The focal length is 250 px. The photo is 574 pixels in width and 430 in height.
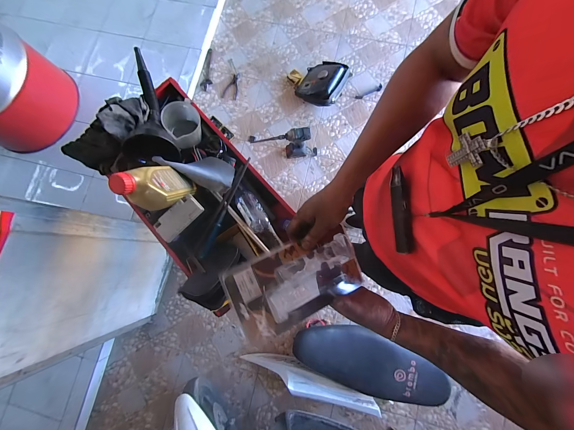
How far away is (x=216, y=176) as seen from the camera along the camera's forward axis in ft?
2.139

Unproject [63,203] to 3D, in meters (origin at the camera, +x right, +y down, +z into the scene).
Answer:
(-1.406, -0.072, 1.571)

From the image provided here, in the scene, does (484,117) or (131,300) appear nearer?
(484,117)

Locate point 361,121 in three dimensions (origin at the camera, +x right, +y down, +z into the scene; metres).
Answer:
(0.430, -0.537, 1.437)

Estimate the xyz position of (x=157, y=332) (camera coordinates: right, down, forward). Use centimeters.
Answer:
(-68.5, 62.5, 132.7)

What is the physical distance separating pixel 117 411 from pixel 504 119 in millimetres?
1810

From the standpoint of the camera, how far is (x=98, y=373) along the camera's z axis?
1271 mm

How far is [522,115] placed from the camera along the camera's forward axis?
0.183m

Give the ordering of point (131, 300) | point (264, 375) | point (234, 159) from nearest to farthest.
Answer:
point (234, 159) → point (131, 300) → point (264, 375)

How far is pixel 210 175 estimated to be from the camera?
2.142 feet

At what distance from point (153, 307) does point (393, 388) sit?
1199 millimetres

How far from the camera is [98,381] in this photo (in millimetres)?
1264

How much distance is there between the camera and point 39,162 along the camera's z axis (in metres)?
1.474

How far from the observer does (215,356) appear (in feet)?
4.255

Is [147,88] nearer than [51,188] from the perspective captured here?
Yes

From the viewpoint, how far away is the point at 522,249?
204 millimetres

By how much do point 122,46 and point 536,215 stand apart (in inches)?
81.33

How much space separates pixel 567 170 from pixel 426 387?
1.258 metres

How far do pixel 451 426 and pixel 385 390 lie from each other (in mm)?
444

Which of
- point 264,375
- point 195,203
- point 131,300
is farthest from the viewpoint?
point 264,375

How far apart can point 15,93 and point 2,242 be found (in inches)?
43.60

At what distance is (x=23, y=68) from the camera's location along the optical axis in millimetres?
1212
